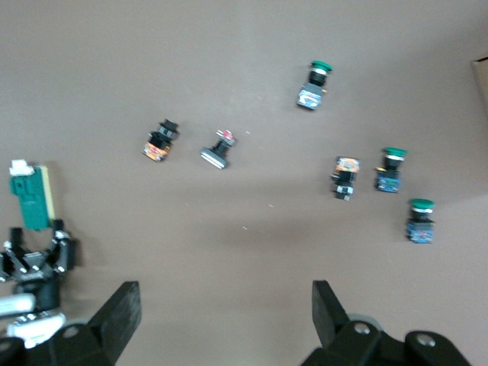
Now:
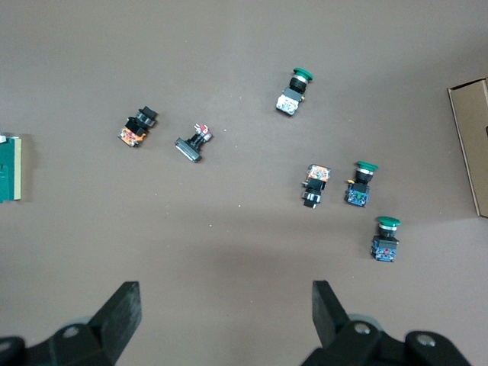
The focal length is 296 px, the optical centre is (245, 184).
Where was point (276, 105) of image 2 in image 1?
[297, 101]
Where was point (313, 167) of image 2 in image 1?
[341, 159]
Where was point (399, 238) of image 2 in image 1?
[435, 219]
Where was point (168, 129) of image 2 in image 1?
[190, 138]
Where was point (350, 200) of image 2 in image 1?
[381, 188]
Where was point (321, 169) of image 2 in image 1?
[349, 161]
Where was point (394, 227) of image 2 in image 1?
[429, 209]
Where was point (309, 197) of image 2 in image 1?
[340, 190]
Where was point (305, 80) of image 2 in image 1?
[324, 72]
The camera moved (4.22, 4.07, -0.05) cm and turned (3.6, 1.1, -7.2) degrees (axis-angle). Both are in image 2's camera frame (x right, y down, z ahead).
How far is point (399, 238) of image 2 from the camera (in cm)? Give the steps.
In image 1: (435, 219)
Lens distortion: small
With the camera's turn undone = (435, 219) rotated by (-3.6, -1.1, 7.2) degrees = (422, 261)
Disparity in x = 422 - 399 = 23 px
Pixels from centre = 422 - 245 = 177 px
Depth = (focal length · move right - pixels from centre · move ahead) / disparity = (296 · 4.22 - 177 · (-0.05)) / 23 = (1249.12 - (-8.85)) / 23 = 1257.97 / 23 = 54.7 cm
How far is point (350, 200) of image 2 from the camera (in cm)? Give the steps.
In image 1: (381, 188)
Lens distortion: small
With the camera's turn undone = (381, 188) rotated by (-3.6, -1.1, 7.2) degrees = (372, 223)
Disparity in y = 223 - 200 = 23 px
Pixels from centre = 223 - 184 = 39 px
Depth = (focal length · move down - pixels from centre · move ahead) / disparity = (296 · 4.07 - 39 · (-0.05)) / 23 = (1204.72 - (-1.95)) / 23 = 1206.67 / 23 = 52.5 cm
